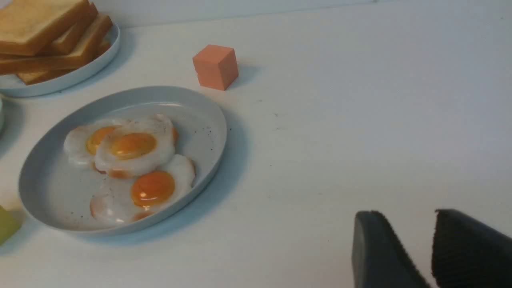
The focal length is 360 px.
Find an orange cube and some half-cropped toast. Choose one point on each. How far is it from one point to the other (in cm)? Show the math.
Orange cube: at (215, 66), depth ~ 39.2 cm
Half-cropped toast: at (48, 35), depth ~ 43.1 cm
Gap across the image ~ 20.8 cm
Depth gap = 43.1 - 39.2 = 3.9 cm
Straight-line distance = sqrt(gap across the image**2 + depth gap**2) = sqrt(20.8**2 + 3.9**2) = 21.2 cm
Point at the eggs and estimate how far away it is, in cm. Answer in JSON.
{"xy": [134, 148], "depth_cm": 32.9}
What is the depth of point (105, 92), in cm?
43.8
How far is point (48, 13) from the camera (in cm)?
45.7
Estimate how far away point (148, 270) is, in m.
0.263
